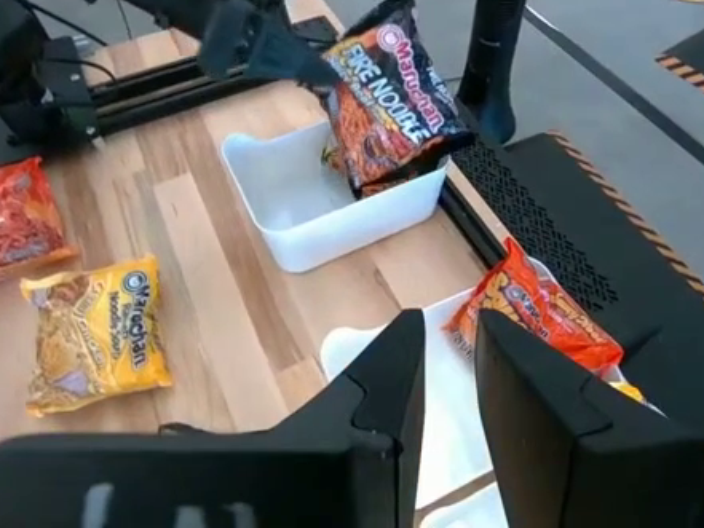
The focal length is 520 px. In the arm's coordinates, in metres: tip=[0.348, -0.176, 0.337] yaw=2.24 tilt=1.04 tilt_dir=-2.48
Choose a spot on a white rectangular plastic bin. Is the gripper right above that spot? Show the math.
White rectangular plastic bin: pixel (316, 224)
Going straight down, the gripper lands: below the picture
Gap right in the picture ~ -0.084 m
Gap up in the picture ~ 0.247 m
Picture right, in the arm's axes = (cos(yaw), sin(yaw)) = (cos(2.24), sin(2.24)) = (-0.620, 0.784)
Picture up, in the arm's axes = (-sin(yaw), cos(yaw)) = (-0.784, -0.620)
Move = gap right * picture right + gap up * picture up = -0.084 * (-0.620, 0.784) + 0.247 * (-0.784, -0.620) = (-0.142, -0.219) m
Target = tip + move = (0.348, -0.176) + (-0.142, -0.219) = (0.206, -0.395) m
Distance to move = sqrt((-0.142)**2 + (-0.219)**2) = 0.261 m
Lined up (within 0.02 m)? 0.261 >= 0.02, so no
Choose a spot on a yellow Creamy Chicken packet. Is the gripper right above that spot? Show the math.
Yellow Creamy Chicken packet: pixel (99, 345)
Going straight down, the gripper lands: below the picture
Gap right in the picture ~ -0.264 m
Gap up in the picture ~ 0.151 m
Picture right, in the arm's axes = (cos(yaw), sin(yaw)) = (cos(2.24), sin(2.24)) = (-0.620, 0.784)
Picture up, in the arm's axes = (-sin(yaw), cos(yaw)) = (-0.784, -0.620)
Move = gap right * picture right + gap up * picture up = -0.264 * (-0.620, 0.784) + 0.151 * (-0.784, -0.620) = (0.045, -0.301) m
Target = tip + move = (0.348, -0.176) + (0.045, -0.301) = (0.393, -0.477) m
Distance to move = sqrt(0.045**2 + (-0.301)**2) = 0.304 m
Lined up (within 0.02 m)? 0.304 >= 0.02, so no
